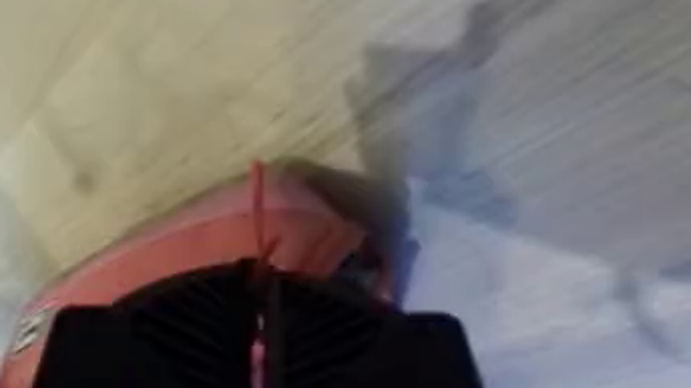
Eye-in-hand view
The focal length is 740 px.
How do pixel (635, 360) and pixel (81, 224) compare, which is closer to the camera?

pixel (635, 360)

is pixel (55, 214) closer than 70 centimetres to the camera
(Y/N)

Y

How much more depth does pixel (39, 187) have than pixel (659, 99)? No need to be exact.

approximately 13 centimetres

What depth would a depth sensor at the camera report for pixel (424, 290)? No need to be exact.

approximately 28 centimetres

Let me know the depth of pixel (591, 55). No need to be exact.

approximately 21 centimetres

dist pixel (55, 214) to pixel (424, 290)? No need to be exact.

approximately 19 centimetres

